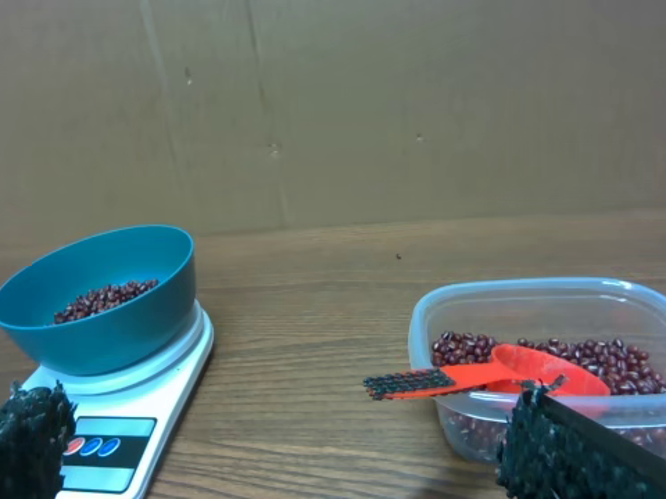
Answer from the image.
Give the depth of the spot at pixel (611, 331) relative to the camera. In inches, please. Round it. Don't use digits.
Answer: thirteen inches
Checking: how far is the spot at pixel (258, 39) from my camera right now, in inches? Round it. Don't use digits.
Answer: twenty-one inches
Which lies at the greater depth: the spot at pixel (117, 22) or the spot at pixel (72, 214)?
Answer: the spot at pixel (72, 214)
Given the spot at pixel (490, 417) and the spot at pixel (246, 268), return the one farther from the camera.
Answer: the spot at pixel (246, 268)
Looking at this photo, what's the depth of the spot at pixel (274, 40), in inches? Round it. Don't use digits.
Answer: twenty-one inches
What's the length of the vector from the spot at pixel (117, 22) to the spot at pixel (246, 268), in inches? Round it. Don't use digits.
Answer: fourteen inches
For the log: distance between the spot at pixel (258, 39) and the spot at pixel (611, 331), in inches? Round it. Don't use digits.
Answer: nineteen inches
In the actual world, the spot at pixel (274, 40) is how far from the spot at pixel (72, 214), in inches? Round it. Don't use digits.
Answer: seventeen inches
